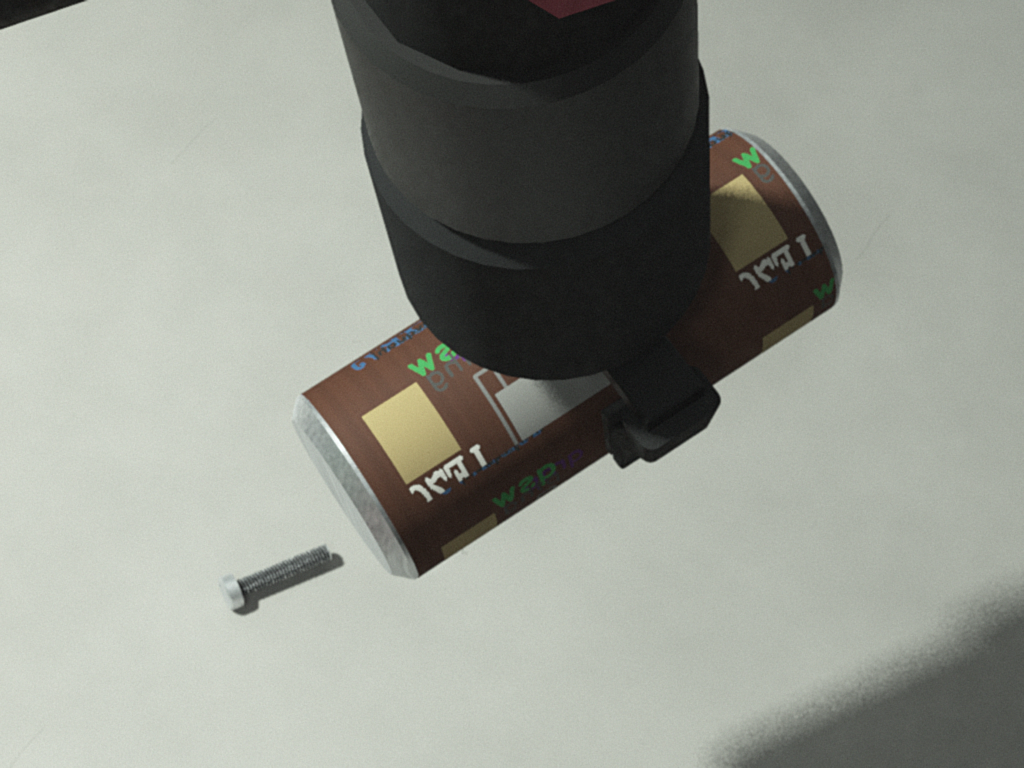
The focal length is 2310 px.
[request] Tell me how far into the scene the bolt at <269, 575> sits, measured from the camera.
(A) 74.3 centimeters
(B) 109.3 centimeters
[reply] A
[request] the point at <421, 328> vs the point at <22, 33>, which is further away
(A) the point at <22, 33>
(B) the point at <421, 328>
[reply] A
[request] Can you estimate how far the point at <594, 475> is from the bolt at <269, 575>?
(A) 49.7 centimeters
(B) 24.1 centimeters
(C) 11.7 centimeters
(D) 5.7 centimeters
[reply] C
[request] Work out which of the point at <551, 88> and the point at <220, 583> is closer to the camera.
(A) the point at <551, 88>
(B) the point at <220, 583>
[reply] A
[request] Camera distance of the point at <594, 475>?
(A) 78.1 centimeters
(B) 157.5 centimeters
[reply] A
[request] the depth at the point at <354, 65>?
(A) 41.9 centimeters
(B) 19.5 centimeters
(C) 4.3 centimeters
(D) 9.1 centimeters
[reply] A
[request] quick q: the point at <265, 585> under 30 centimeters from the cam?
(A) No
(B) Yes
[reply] A
